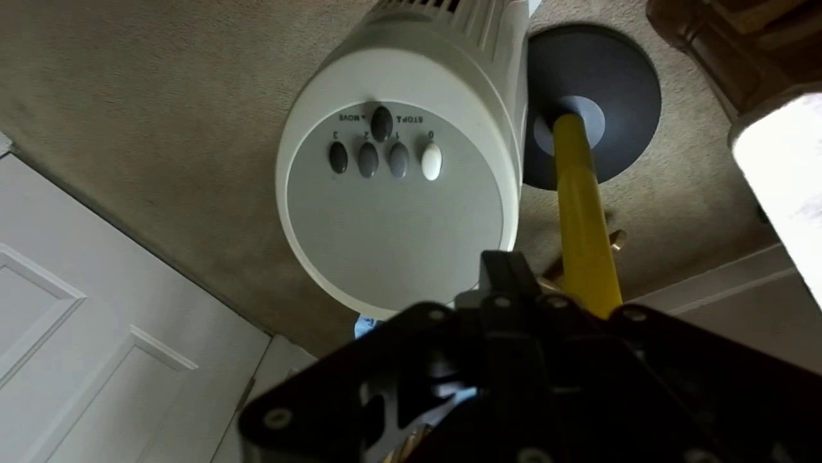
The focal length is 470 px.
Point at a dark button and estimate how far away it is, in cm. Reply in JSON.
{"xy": [338, 157], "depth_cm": 25.9}
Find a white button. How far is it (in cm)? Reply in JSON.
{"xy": [431, 161], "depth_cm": 24.4}
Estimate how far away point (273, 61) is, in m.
1.020
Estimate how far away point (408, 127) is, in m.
0.245
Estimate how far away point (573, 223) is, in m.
0.655
